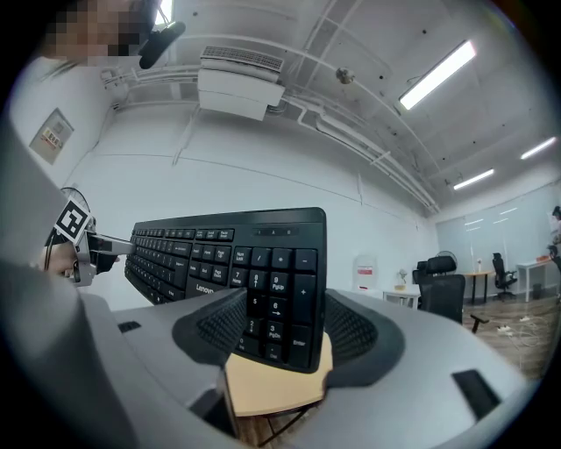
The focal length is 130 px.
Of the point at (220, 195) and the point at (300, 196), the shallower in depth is the point at (220, 195).
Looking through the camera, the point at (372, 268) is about 1.31 metres away.
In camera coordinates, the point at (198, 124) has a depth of 1.29 metres.
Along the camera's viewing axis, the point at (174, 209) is 1.03 metres out.
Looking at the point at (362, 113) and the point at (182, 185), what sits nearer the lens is the point at (182, 185).
